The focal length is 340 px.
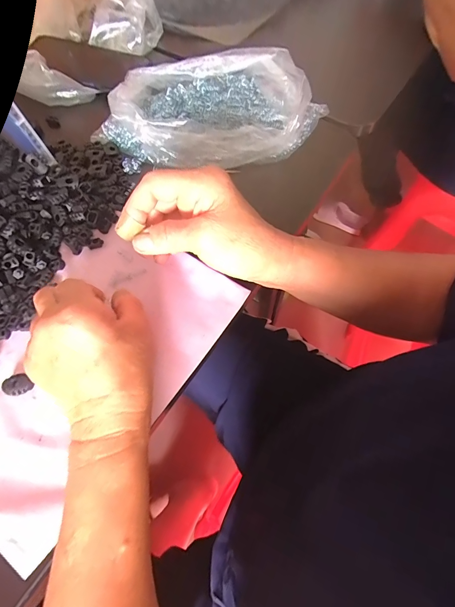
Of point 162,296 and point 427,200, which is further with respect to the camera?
point 427,200

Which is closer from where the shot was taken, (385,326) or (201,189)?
(201,189)

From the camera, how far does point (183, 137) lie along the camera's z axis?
0.352 meters

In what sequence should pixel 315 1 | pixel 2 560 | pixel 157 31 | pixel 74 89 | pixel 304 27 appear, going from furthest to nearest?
pixel 304 27
pixel 315 1
pixel 157 31
pixel 74 89
pixel 2 560

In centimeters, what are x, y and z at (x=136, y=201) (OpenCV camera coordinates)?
(-6.7, -7.5, 24.9)

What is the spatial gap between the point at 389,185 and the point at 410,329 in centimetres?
75.5

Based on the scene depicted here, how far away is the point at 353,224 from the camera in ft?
4.357

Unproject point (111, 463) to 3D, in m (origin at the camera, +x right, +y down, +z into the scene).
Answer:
(-0.070, 0.096, 0.204)

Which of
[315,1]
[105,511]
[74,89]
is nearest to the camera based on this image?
[105,511]

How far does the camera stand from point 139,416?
223mm

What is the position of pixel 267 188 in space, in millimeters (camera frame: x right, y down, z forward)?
(88, -253, 741)

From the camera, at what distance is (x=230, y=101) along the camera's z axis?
0.391 meters

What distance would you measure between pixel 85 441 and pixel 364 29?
2.734ft

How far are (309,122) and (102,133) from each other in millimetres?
245

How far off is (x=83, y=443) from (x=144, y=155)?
0.309 meters

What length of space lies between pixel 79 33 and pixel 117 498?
22.97 inches

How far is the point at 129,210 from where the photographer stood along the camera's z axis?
0.828ft

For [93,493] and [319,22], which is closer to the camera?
[93,493]

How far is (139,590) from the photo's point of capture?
0.614 feet

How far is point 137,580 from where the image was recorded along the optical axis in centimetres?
18.7

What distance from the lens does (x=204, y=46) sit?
1.612 feet

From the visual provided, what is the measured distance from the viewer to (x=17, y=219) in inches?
12.72

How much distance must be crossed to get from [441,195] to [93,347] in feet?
2.663
